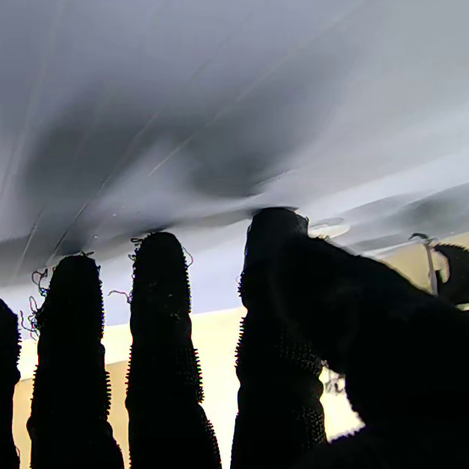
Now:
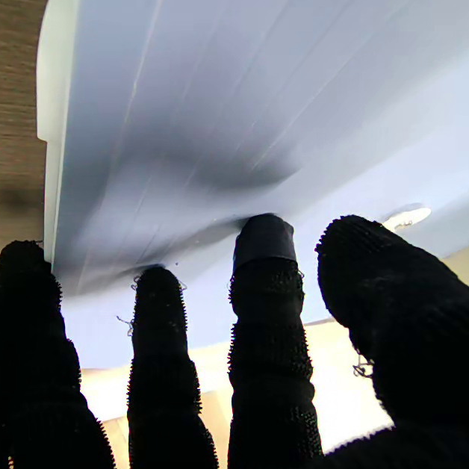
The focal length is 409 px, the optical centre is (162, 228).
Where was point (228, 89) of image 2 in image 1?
[47, 94]
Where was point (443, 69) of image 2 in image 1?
[332, 100]
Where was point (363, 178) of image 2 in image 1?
[253, 199]
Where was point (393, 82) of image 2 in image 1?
[268, 108]
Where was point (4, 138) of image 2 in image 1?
out of view
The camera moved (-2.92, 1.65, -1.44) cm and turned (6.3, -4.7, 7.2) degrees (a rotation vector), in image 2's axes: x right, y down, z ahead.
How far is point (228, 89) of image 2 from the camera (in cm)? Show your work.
In image 1: (47, 94)
Lens distortion: small
With the camera's turn undone = (47, 94) rotated by (-6.3, 4.7, -7.2) degrees = (73, 157)
Parallax in x = 73 - 228 = -155 px
Pixels from centre = 73 - 162 = -89 px
Depth = (focal length * move right - pixels from centre * move ahead) / parallax = (409 * (-2.92) - (-89) * (-1.44)) / (-155) = (-1194.28 - 128.16) / (-155) = -1322.44 / (-155) = 8.5 cm
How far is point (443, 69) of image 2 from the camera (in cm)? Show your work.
In image 1: (332, 100)
Lens distortion: small
With the camera's turn undone = (332, 100) rotated by (-6.3, 4.7, -7.2) degrees = (352, 122)
Parallax in x = 352 - 443 = -91 px
Pixels from centre = 352 - 162 = 190 px
Depth = (focal length * move right - pixels from centre * move ahead) / parallax = (409 * (-2.92) - 190 * (-1.44)) / (-91) = (-1194.28 - (-273.6)) / (-91) = -920.68 / (-91) = 10.1 cm
